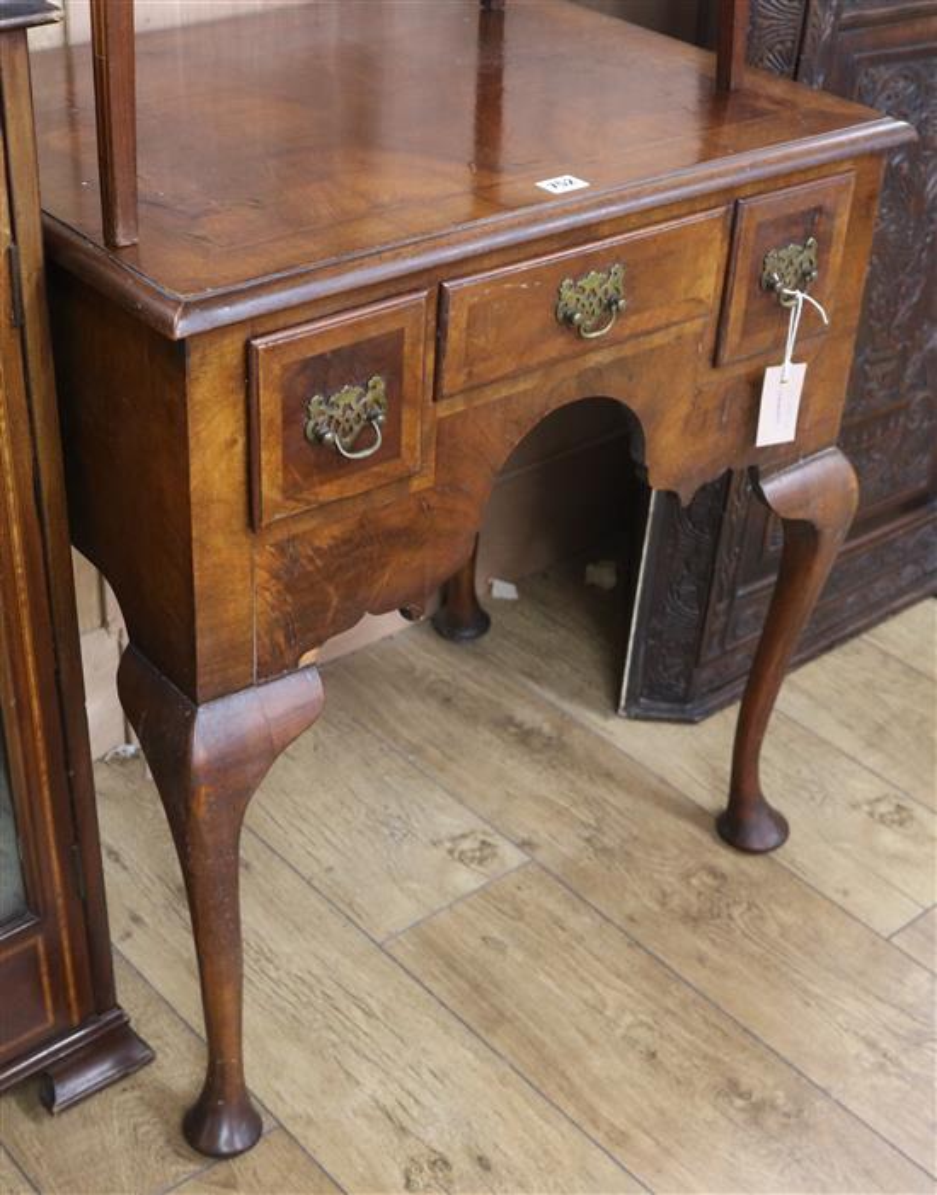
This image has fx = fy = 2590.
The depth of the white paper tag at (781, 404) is 7.4 feet.
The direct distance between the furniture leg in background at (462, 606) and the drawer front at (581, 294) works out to 2.9 feet.
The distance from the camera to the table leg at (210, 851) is 6.7 feet.
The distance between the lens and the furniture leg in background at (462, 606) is 9.5 feet.
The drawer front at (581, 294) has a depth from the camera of 6.7 feet.
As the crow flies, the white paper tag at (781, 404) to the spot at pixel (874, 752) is 2.1 feet.
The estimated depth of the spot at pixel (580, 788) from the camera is 8.8 feet.
